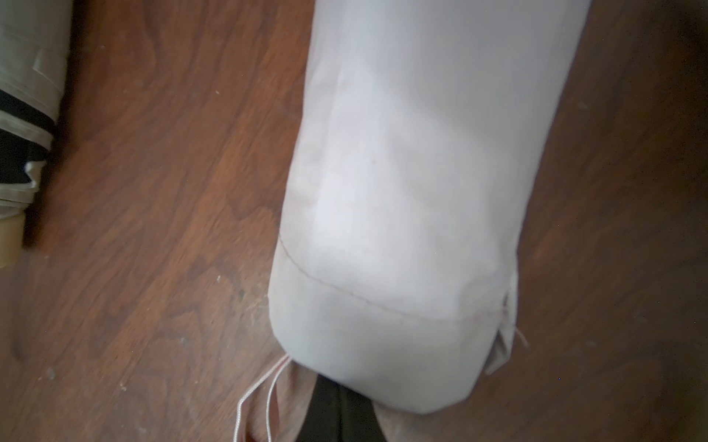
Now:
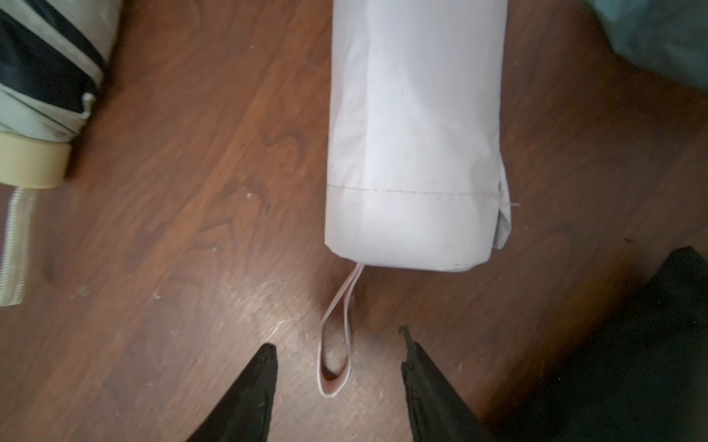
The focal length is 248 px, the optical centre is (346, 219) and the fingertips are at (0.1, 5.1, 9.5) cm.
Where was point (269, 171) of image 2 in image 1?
[241, 250]
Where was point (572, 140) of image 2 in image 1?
[672, 220]
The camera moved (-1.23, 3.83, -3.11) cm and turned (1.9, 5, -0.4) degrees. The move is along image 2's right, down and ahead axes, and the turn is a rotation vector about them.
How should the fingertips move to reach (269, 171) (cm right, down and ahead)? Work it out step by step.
Same point in image 1: (241, 250)
Lens distortion: small
Without the rotation = (241, 250) rotated by (-1.9, -5, 0.4) degrees = (214, 259)
Parallax in y = 259 - 171 = 88 px
Pixels from centre = 259 - 219 = 40 px
Depth = (focal length · move down - pixels from centre · move ahead) / parallax = (248 · 3.83 - 40 · (-3.11)) / 88 = (949.84 - (-124.4)) / 88 = 1074.24 / 88 = 12.2 cm
Right of the camera ≈ -3.8 cm
Down from the camera ≈ -2.2 cm
From the fingertips = (right, down, depth) - fingertips = (-3.8, -2.2, 12.2) - (0.1, 5.1, 9.5) = (-3.9, -7.3, 2.7) cm
Would the fingertips close on that exact spot? no
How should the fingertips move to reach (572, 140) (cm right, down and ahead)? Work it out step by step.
Same point in image 1: (672, 220)
Lens distortion: small
Without the rotation = (672, 220) rotated by (-1.9, -5, 0.4) degrees = (619, 230)
Parallax in y = 230 - 140 = 90 px
Pixels from centre = 230 - 219 = 11 px
Depth = (focal length · move down - pixels from centre · move ahead) / parallax = (248 · 3.83 - 11 · (-3.11)) / 90 = (949.84 - (-34.21)) / 90 = 984.05 / 90 = 10.9 cm
Right of the camera ≈ 10.0 cm
Down from the camera ≈ -3.2 cm
From the fingertips = (right, down, depth) - fingertips = (10.0, -3.2, 10.9) - (0.1, 5.1, 9.5) = (9.9, -8.3, 1.4) cm
Would the fingertips close on that exact spot? no
